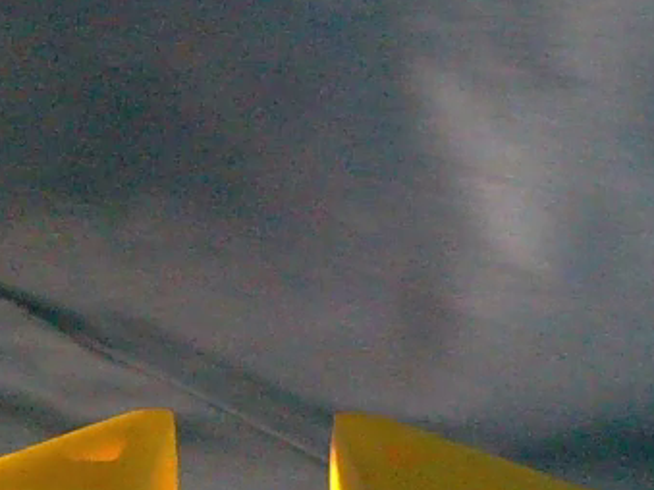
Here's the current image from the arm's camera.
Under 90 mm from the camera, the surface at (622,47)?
no
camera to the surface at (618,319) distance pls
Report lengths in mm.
143 mm
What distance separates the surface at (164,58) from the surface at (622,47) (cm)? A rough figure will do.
7 cm
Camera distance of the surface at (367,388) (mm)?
143 mm
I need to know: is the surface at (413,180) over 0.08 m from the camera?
yes
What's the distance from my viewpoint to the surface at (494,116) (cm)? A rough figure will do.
12 cm
